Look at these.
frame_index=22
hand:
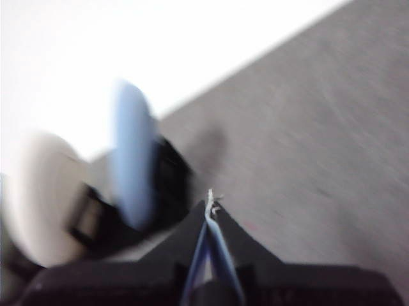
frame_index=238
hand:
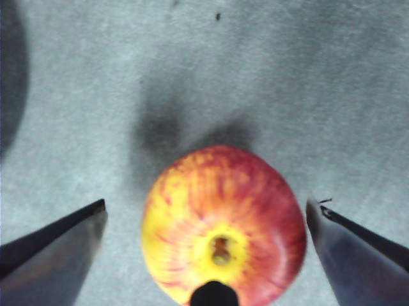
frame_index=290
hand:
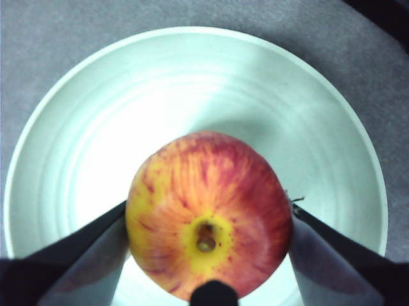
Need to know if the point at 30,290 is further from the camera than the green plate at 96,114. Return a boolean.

false

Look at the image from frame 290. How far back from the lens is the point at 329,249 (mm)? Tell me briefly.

Estimated at 91 mm.

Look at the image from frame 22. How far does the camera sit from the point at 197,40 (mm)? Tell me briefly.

714 mm or so.

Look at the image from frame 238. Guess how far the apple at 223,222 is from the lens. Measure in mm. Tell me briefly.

I'd say 107 mm.

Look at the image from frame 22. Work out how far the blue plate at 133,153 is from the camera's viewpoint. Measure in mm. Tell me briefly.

About 328 mm.

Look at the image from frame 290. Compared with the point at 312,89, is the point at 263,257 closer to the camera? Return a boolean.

true

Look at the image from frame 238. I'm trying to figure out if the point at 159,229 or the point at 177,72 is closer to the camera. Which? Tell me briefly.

the point at 159,229

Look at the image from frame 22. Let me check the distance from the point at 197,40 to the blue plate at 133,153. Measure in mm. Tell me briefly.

Approximately 481 mm.

